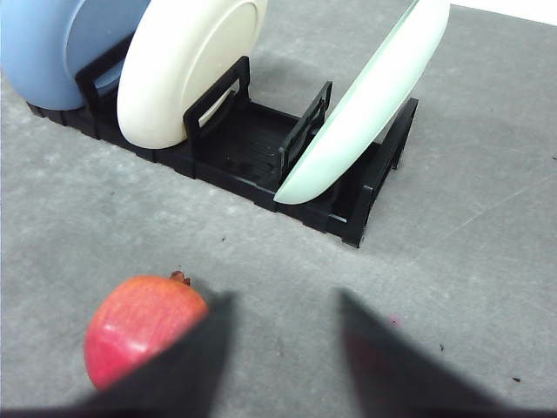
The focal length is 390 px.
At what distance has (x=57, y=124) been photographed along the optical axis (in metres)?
0.439

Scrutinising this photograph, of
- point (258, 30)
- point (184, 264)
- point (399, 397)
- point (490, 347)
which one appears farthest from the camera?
point (258, 30)

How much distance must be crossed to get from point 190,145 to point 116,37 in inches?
5.26

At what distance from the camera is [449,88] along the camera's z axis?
48.2 centimetres

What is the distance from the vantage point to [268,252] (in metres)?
0.341

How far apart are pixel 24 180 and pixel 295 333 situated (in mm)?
304

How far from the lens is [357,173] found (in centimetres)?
32.1

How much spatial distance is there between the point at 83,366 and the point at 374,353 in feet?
0.885

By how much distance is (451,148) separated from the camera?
420 mm

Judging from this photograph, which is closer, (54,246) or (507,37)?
(54,246)

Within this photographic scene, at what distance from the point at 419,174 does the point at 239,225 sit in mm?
187

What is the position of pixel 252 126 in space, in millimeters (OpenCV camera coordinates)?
(-36, -89, 430)

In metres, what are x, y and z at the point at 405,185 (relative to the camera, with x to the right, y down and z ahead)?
(0.117, -0.022, 0.388)

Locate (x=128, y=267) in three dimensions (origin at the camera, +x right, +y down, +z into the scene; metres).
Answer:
(-0.132, 0.050, 0.331)

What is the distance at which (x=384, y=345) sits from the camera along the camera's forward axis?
3.52 inches

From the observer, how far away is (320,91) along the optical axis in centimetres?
35.5

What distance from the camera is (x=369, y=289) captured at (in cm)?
32.0

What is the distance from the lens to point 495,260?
337 mm

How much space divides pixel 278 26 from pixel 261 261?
1.269ft

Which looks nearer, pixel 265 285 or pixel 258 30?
pixel 265 285

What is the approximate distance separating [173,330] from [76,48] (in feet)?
0.862

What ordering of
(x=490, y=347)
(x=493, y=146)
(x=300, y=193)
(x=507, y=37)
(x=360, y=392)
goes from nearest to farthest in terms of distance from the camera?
(x=360, y=392) → (x=300, y=193) → (x=490, y=347) → (x=493, y=146) → (x=507, y=37)

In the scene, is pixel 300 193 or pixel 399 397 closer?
pixel 399 397
